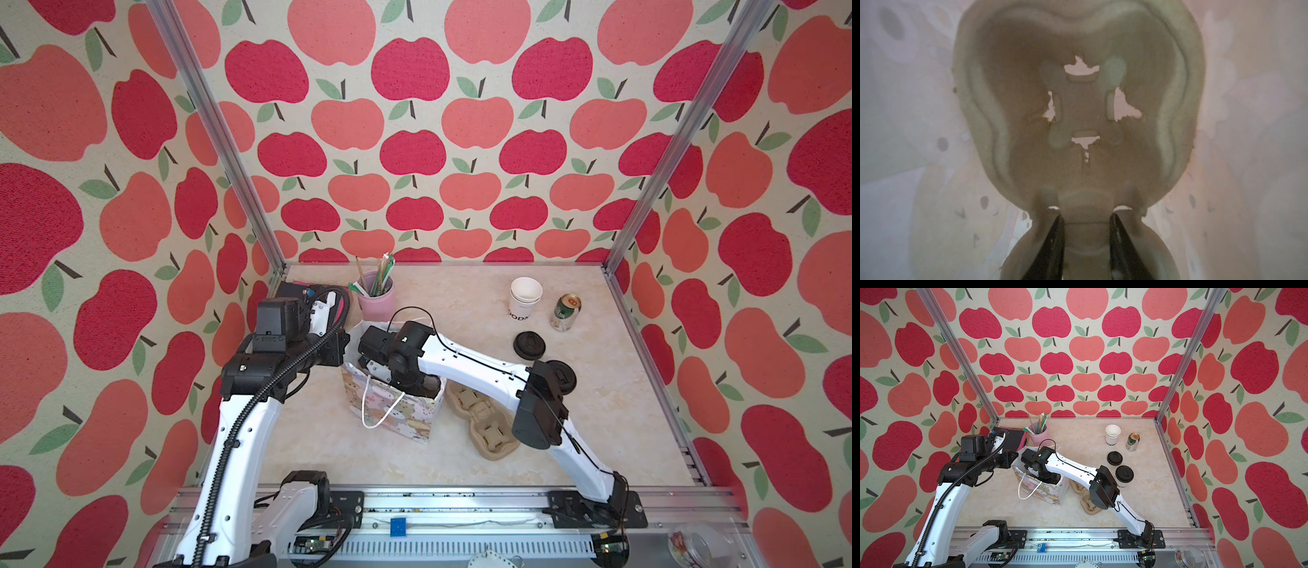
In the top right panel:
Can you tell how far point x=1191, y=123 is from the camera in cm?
8 cm
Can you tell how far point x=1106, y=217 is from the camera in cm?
9 cm
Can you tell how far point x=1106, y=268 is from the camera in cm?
9 cm
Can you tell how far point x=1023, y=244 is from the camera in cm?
8 cm
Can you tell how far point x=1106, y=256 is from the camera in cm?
9 cm
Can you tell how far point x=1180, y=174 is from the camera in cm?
9 cm
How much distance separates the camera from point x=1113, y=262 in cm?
8 cm
